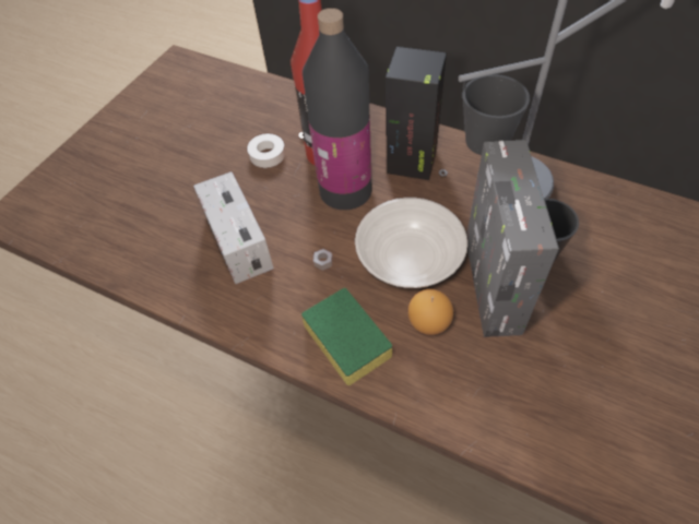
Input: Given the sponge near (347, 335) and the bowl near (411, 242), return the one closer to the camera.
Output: sponge
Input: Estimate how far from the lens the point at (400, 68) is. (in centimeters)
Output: 80.4
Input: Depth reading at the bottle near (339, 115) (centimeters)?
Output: 75.4
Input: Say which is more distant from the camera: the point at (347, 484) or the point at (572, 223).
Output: point at (347, 484)
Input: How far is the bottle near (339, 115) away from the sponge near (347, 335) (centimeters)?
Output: 29.2
